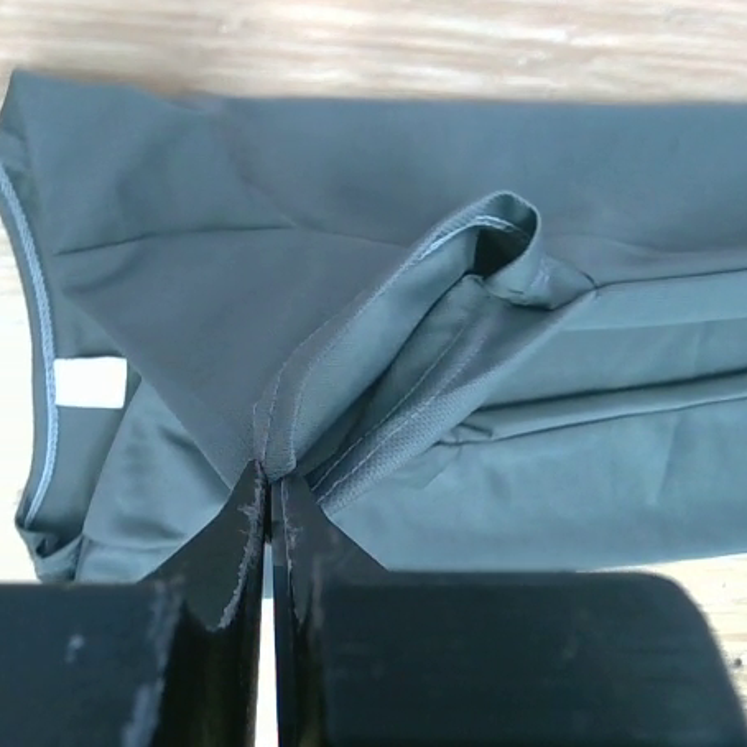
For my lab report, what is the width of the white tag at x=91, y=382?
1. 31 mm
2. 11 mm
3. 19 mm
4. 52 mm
1
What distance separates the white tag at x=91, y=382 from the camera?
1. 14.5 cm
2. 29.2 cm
2
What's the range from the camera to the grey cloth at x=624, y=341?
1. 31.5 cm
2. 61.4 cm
1
